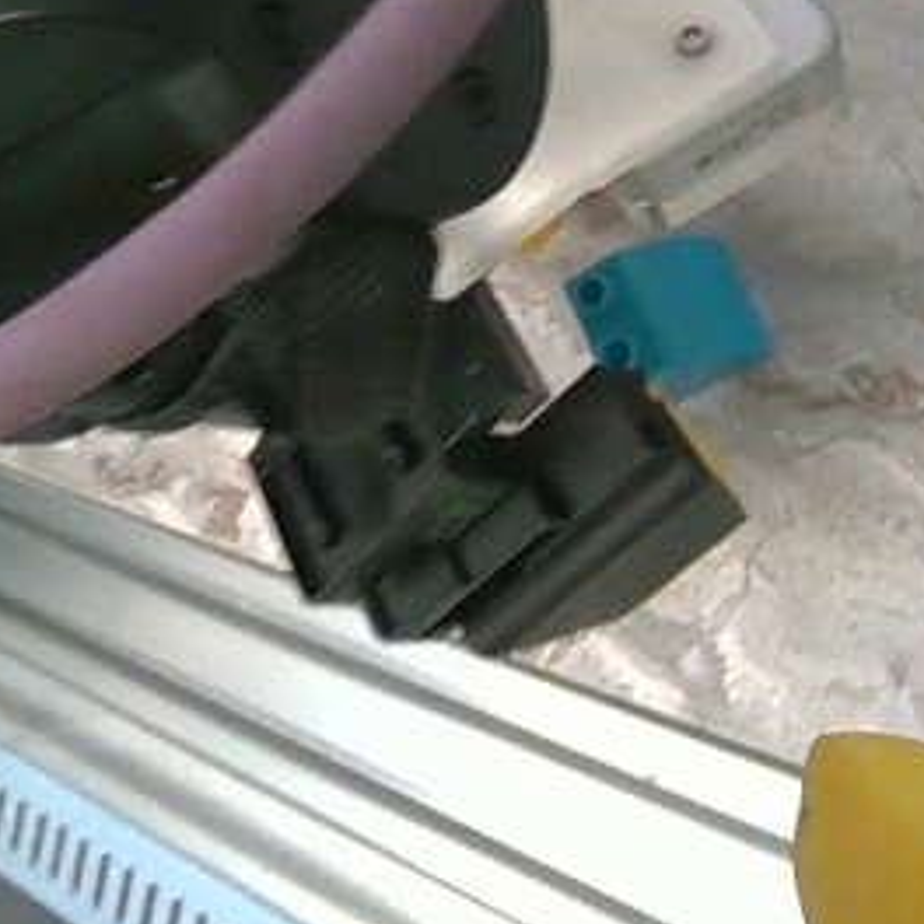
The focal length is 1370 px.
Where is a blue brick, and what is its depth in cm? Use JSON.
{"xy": [670, 309], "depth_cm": 31.3}
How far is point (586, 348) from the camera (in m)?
0.352
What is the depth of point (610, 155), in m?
0.207
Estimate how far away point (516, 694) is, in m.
0.352
